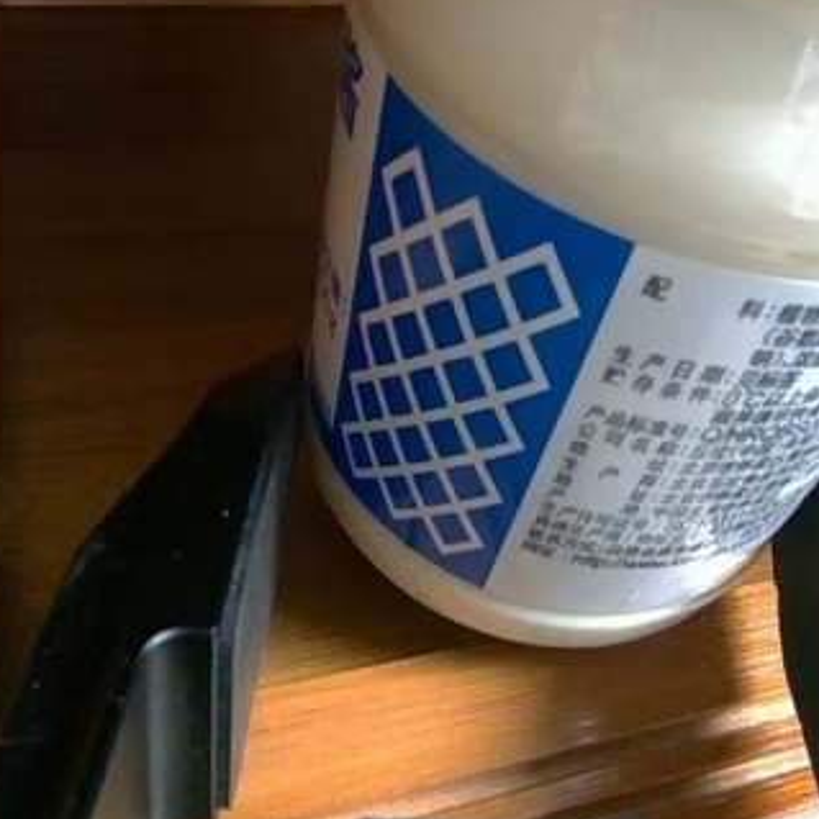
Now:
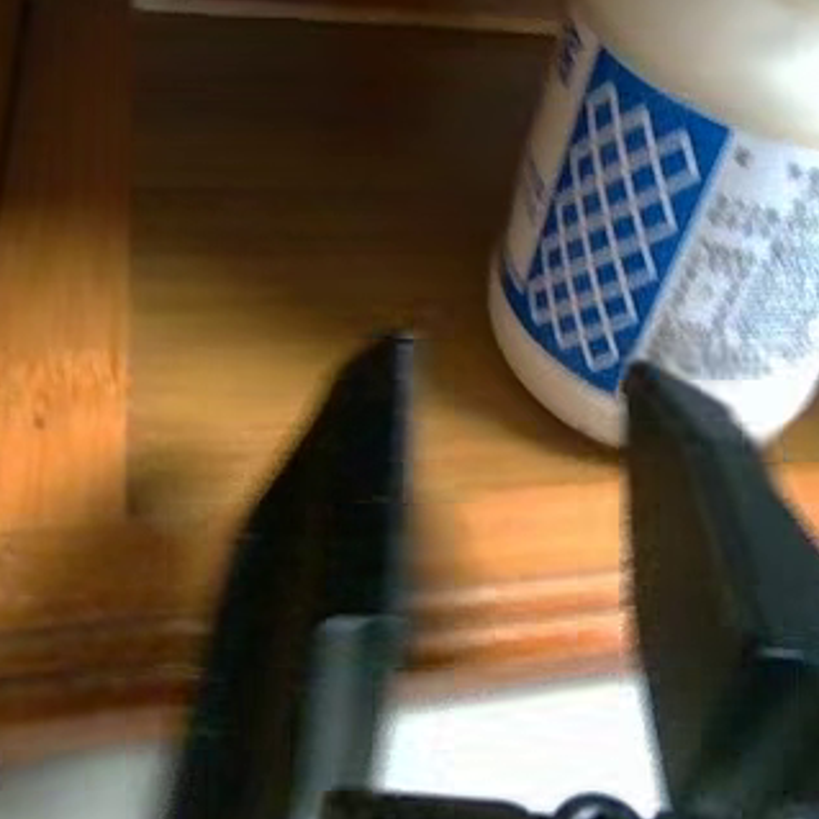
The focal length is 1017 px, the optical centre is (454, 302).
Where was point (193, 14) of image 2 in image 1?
[74, 7]
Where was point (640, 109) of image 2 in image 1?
moved
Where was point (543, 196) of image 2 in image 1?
moved
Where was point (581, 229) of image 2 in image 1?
moved
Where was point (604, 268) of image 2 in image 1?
moved
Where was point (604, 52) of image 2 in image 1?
moved
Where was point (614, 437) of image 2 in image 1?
hidden
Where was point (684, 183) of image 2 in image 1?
moved
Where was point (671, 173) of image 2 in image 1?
moved
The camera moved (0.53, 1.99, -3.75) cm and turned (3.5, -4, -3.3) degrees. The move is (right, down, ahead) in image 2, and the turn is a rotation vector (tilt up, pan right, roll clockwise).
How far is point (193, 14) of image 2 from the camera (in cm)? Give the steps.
Same point in image 1: (74, 7)
Lens distortion: small
Without the rotation = (74, 7) rotated by (-3.5, 4, 3.3) degrees = (173, 61)
Shift in y = 61 - 14 = 47 px
Pixels from centre = 61 - 302 = -241 px
Depth = (focal length × move down - pixels from centre × move ahead) / shift = (1017 × 1.99 - (-241) × (-3.75)) / 47 = (2023.83 - 903.75) / 47 = 1120.08 / 47 = 23.8 cm
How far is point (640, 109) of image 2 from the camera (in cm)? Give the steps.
Same point in image 1: it moved, so can't triangulate
Estimated depth ≈ 12.7 cm
